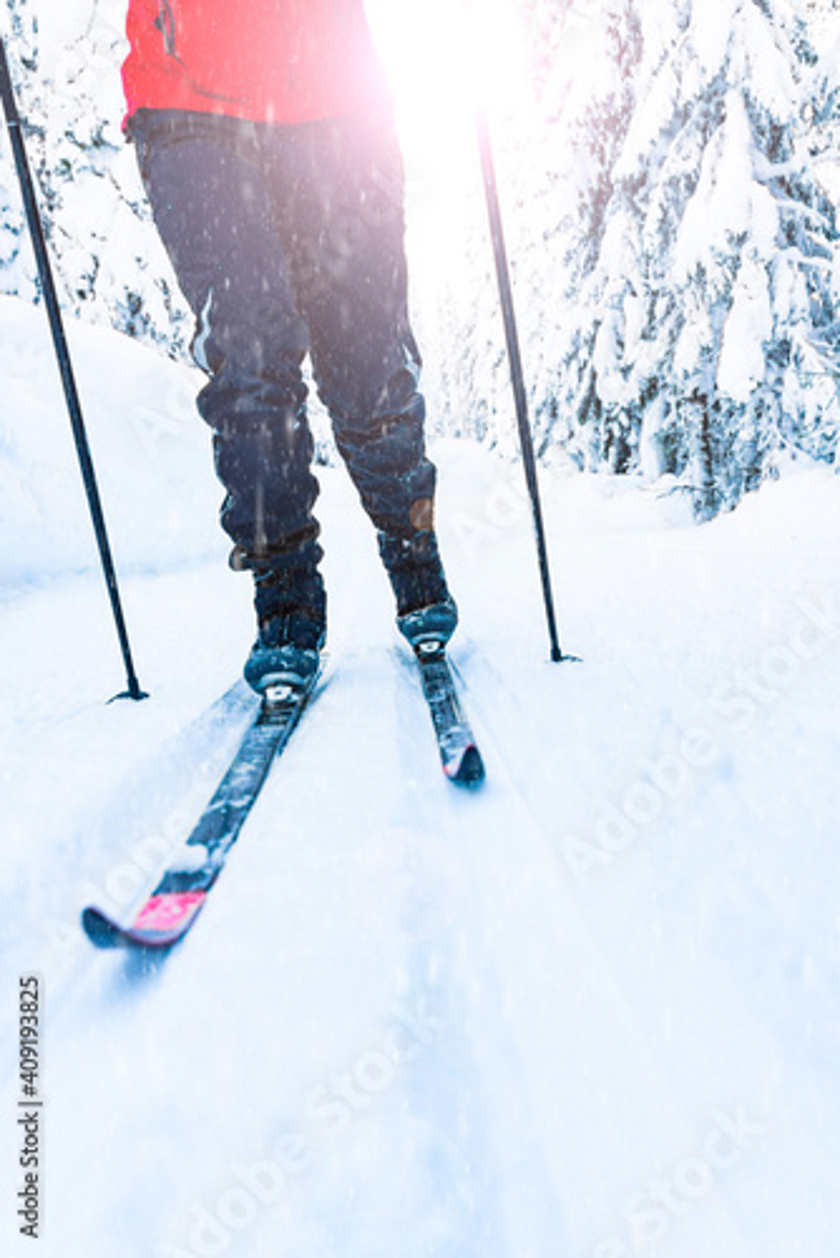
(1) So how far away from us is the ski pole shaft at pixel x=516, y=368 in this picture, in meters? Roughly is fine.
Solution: 1.58 meters.
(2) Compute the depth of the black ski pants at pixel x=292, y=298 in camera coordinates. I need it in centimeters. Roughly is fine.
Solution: 139 centimeters.
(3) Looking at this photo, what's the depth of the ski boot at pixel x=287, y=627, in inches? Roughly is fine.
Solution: 56 inches.
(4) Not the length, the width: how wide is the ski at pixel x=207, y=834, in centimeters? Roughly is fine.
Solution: 4 centimeters.
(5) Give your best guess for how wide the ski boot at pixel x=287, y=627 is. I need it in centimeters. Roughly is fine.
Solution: 11 centimeters.
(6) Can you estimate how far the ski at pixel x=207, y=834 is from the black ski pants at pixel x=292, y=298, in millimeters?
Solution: 884 millimeters.
